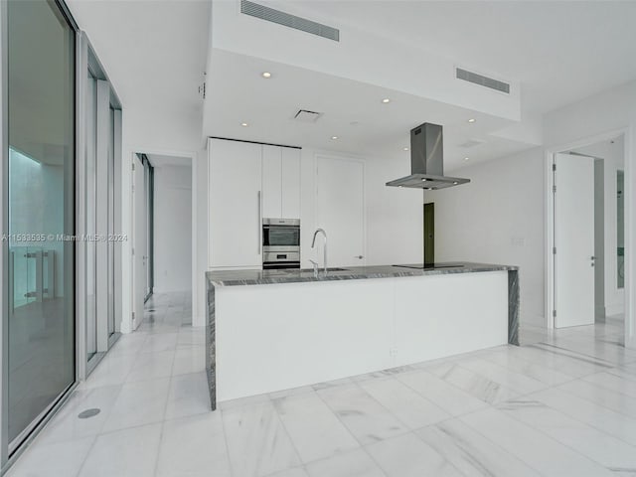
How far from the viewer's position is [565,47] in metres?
2.88

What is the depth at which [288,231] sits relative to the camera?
424 centimetres

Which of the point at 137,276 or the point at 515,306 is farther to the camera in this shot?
the point at 137,276

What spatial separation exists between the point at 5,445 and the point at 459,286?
3.50m

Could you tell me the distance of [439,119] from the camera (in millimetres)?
3291

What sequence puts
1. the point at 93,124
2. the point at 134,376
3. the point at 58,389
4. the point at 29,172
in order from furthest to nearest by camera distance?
the point at 93,124
the point at 134,376
the point at 58,389
the point at 29,172

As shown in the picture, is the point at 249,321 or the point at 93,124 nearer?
the point at 249,321

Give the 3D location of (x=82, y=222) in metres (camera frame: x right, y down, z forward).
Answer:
(-1.91, -0.13, 2.60)

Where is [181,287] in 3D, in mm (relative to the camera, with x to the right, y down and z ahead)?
(-3152, 1135, 7402)

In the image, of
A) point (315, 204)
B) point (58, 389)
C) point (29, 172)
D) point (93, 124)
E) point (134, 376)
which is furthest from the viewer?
point (315, 204)

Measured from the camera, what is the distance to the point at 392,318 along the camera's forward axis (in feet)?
9.57

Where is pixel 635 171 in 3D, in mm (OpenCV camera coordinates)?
(3496, -739, 3533)

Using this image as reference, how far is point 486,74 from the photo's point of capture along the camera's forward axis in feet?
10.3

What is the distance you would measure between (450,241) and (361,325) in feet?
14.3

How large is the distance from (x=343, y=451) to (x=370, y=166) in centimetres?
383

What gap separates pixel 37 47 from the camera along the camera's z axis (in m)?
2.06

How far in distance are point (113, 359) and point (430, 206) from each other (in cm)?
664

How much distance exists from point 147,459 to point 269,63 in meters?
2.52

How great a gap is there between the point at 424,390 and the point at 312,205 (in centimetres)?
266

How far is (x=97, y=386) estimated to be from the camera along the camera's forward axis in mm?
2611

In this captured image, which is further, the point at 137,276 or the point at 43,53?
the point at 137,276

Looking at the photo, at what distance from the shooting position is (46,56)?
2184 millimetres

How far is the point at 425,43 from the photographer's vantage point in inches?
107
